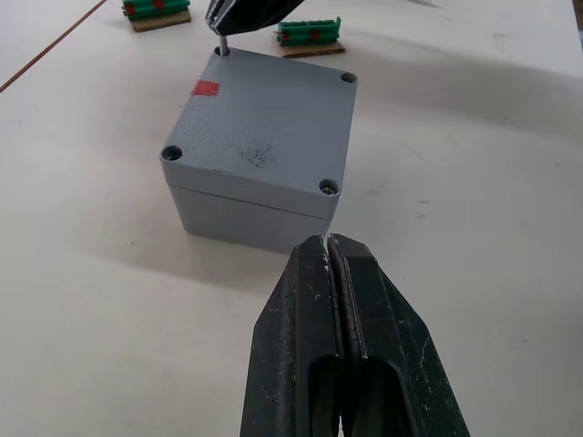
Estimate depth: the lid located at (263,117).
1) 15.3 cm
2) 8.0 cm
1

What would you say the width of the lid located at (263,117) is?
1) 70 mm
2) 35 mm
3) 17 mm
1

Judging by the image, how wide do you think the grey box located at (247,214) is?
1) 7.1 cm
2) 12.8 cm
1

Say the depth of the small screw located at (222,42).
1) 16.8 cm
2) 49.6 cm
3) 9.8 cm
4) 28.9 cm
1

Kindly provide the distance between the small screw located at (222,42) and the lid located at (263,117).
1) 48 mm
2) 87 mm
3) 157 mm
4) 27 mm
1

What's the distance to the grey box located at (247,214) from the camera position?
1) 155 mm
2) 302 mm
1

